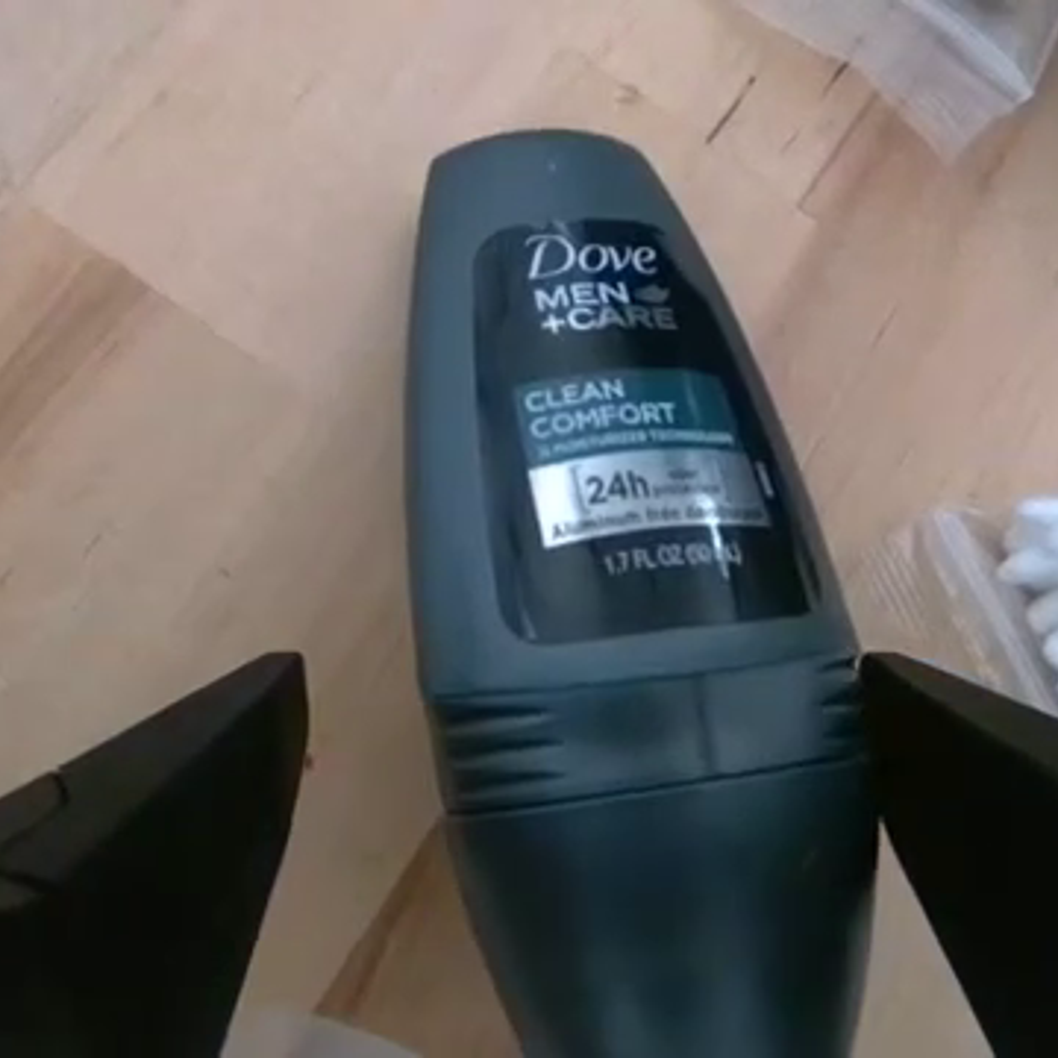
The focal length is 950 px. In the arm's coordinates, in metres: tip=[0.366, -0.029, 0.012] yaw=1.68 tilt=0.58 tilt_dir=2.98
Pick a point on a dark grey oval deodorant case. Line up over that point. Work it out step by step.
Dark grey oval deodorant case: pixel (639, 559)
Where the gripper would land: (589, 703)
Gap right in the image: about -0.001 m
Gap up in the image: about 0.012 m
Image right, in the arm's axes = (cos(yaw), sin(yaw)) = (cos(1.68), sin(1.68)) = (-0.109, 0.994)
Image up, in the arm's axes = (-sin(yaw), cos(yaw)) = (-0.994, -0.109)
Move = gap right * image right + gap up * image up = -0.001 * (-0.109, 0.994) + 0.012 * (-0.994, -0.109) = (-0.012, -0.002) m
New position = tip + move = (0.366, -0.029) + (-0.012, -0.002) = (0.354, -0.031) m
Length of the move = sqrt((-0.012)^2 + (-0.002)^2) = 0.012 m
Lined up to begin with (within 0.02 m)? 0.012 < 0.02, so yes
